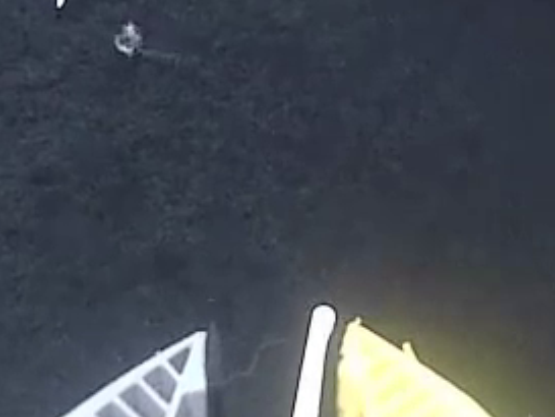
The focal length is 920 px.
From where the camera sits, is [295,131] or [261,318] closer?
[261,318]

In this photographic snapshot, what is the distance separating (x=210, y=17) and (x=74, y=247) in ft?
0.26

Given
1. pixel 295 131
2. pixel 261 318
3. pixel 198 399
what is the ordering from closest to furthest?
pixel 198 399, pixel 261 318, pixel 295 131

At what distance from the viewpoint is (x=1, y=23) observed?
22.6cm

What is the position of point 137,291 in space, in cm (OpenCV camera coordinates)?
(-3.1, 1.8, 20.5)

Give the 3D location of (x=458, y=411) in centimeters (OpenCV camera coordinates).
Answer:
(2.2, 2.5, 11.2)

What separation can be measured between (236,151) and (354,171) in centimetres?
3.2

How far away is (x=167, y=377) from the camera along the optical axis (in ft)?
0.46

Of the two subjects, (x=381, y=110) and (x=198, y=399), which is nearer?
(x=198, y=399)

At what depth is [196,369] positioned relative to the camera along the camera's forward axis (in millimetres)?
143

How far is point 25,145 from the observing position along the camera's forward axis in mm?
213

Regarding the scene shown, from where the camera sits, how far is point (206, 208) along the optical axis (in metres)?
0.22

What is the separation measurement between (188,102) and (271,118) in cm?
2.2

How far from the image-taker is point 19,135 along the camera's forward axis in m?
0.21

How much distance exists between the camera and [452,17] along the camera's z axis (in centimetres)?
27.9

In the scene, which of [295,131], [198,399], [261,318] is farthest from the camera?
[295,131]

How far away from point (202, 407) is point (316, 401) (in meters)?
0.07

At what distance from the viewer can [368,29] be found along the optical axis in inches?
10.45

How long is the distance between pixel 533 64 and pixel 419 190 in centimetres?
6.8

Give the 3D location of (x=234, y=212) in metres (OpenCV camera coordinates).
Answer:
(-0.010, 0.001, 0.222)

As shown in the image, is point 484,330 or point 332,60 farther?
point 332,60

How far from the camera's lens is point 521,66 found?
27.9cm
